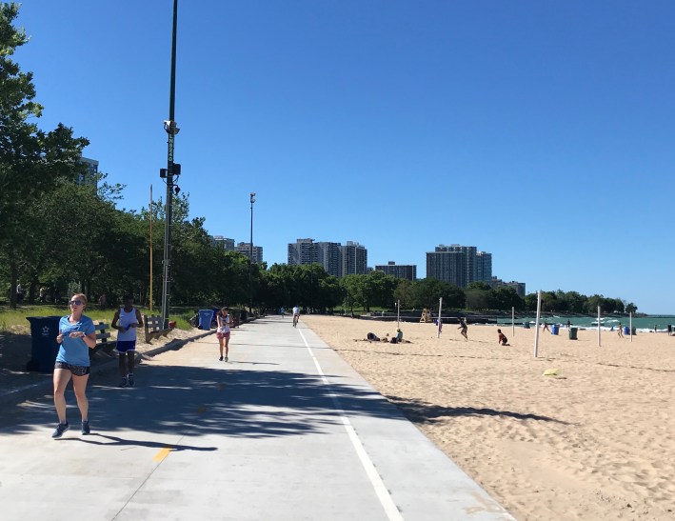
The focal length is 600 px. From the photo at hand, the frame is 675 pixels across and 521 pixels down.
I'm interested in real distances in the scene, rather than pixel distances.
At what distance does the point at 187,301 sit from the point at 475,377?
2443 inches

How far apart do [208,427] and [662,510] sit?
5.49 meters

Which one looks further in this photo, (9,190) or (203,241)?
(203,241)

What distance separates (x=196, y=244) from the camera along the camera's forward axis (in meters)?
52.5

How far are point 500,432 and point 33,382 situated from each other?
825 centimetres

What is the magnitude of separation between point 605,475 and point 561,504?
1.43m

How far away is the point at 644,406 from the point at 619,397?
111cm

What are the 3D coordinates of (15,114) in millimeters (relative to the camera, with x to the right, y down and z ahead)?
(-7668, -3471, 14234)

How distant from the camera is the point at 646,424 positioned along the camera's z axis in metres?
9.85

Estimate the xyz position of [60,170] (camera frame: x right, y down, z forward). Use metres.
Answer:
(-6.46, -2.11, 13.93)

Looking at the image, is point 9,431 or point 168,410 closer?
point 9,431

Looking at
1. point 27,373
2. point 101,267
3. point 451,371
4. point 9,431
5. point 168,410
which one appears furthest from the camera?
point 101,267

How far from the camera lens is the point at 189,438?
7.44m

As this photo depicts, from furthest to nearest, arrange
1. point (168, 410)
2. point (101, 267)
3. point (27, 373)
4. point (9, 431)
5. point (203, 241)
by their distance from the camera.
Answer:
point (203, 241)
point (101, 267)
point (27, 373)
point (168, 410)
point (9, 431)

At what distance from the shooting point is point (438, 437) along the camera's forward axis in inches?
333

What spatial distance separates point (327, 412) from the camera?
979 cm

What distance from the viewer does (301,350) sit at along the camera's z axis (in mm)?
23344

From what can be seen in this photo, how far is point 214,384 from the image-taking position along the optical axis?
41.6 ft

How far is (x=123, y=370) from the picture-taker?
1175 cm

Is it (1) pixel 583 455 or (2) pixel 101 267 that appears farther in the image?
(2) pixel 101 267

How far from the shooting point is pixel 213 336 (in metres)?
30.8

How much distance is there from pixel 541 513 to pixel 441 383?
9.21 metres

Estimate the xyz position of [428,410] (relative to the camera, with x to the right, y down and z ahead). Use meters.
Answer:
(1.61, 2.66, 10.55)
